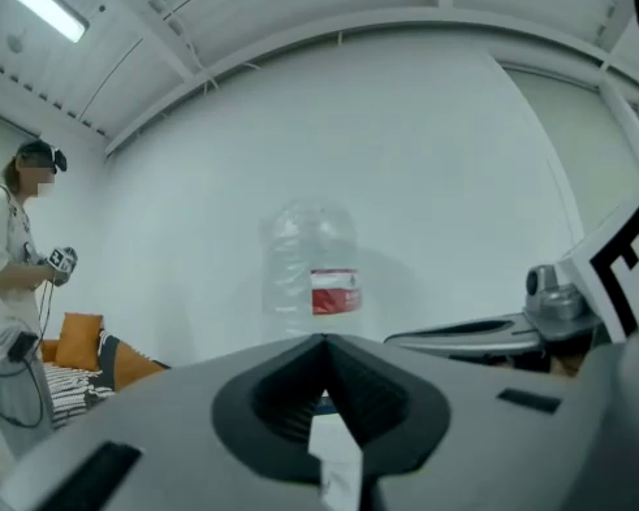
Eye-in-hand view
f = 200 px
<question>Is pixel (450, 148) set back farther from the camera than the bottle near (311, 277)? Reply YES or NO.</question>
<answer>YES</answer>
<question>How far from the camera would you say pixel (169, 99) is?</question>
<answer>approx. 117.0cm</answer>
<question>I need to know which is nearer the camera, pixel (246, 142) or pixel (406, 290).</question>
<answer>pixel (406, 290)</answer>
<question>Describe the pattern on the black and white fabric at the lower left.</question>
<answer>Black and white stripes</answer>
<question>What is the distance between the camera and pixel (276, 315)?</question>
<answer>approx. 44.1cm</answer>
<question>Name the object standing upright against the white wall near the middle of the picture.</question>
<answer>It is a large clear plastic bottle with a red and white label.</answer>
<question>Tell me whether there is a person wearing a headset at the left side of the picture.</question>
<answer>Yes, a person wearing a dark headset is standing at the left.</answer>
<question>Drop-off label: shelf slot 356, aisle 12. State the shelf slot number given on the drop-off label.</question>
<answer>Shelf slot 356</answer>
